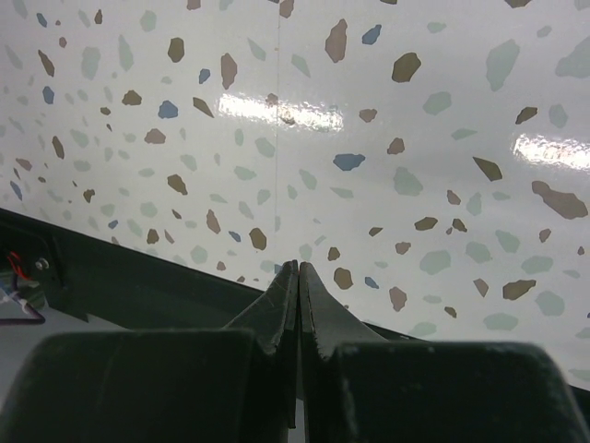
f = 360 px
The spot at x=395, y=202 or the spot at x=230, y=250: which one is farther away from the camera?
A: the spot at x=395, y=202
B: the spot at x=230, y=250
B

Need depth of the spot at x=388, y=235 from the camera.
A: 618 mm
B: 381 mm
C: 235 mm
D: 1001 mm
C

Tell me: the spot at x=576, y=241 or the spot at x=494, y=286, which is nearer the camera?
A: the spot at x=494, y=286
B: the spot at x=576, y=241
B

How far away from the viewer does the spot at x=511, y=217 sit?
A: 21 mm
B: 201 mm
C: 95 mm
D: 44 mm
B

